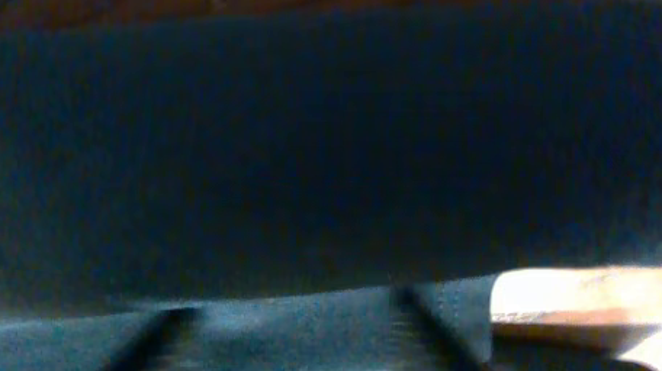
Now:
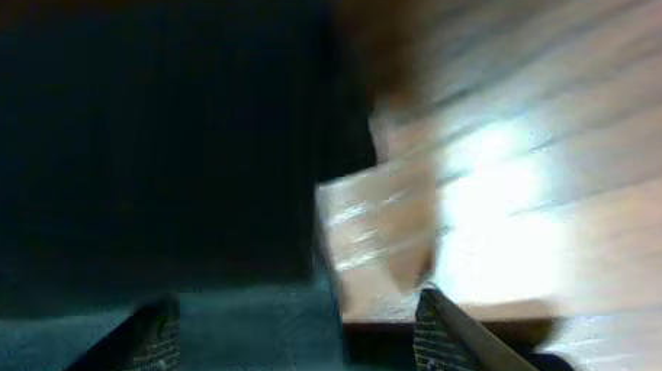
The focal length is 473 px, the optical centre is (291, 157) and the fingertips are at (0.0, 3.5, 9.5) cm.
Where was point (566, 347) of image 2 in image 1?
[641, 354]
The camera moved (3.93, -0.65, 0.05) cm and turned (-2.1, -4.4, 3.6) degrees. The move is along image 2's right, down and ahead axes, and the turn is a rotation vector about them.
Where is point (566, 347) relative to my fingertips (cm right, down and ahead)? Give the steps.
Same point in image 1: (641, 354)
Lens distortion: small
With the camera's turn undone = (641, 354) rotated by (2.1, 4.4, -3.6) degrees = (707, 321)
Parallax in x = 707 - 566 = 141 px
Pixels from centre = 707 - 291 = 416 px
Depth = (focal length * move right - pixels from centre * move ahead) / parallax = (473 * 3.93 - 416 * 0.05) / 141 = (1858.89 - 20.8) / 141 = 1838.09 / 141 = 13.0 cm
Right of the camera ~ 7.7 cm
Down from the camera ~ 5.3 cm
Offset = (right, down, depth) - fingertips = (7.7, 5.3, 13.0) - (0.0, 3.5, 9.5) = (7.7, 1.8, 3.5) cm
Would closing now pinch that exact spot? no
